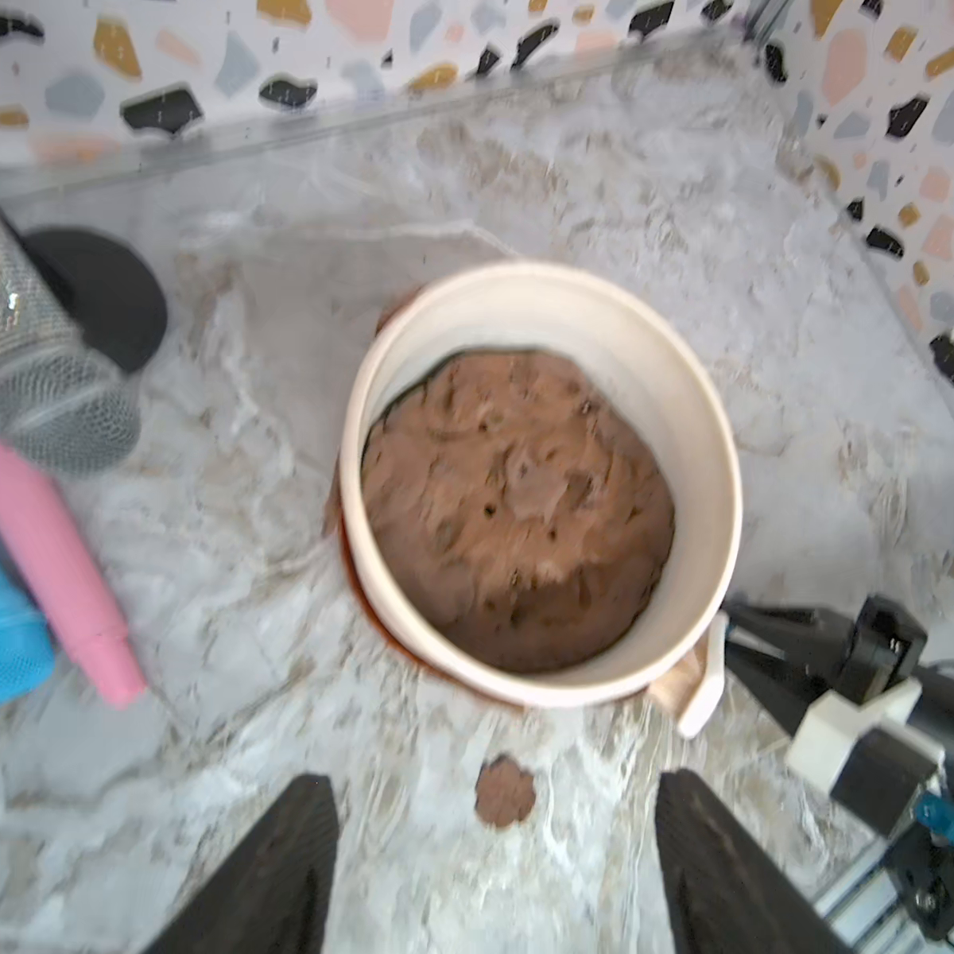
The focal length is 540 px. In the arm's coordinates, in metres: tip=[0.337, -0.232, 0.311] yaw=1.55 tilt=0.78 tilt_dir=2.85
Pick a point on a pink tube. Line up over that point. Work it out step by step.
Pink tube: at (19, 494)
Going straight down, the gripper lands at: (392, 693)
Error right in the picture ≈ -0.226 m
Error up in the picture ≈ 0.110 m
Picture right, in the arm's axes = (cos(yaw), sin(yaw)) = (cos(1.55), sin(1.55)) = (0.021, 1.000)
Picture up, in the arm's axes = (-sin(yaw), cos(yaw)) = (-1.000, 0.021)
Move = error right × picture right + error up × picture up = -0.226 × (0.021, 1.000) + 0.110 × (-1.000, 0.021) = (-0.115, -0.224) m
Target = tip + move = (0.337, -0.232) + (-0.115, -0.224) = (0.222, -0.456) m
Distance to move = √((-0.115)² + (-0.224)²) = 0.252 m
Lined up to begin with (within 0.02 m)? 0.252 ≥ 0.02, so no
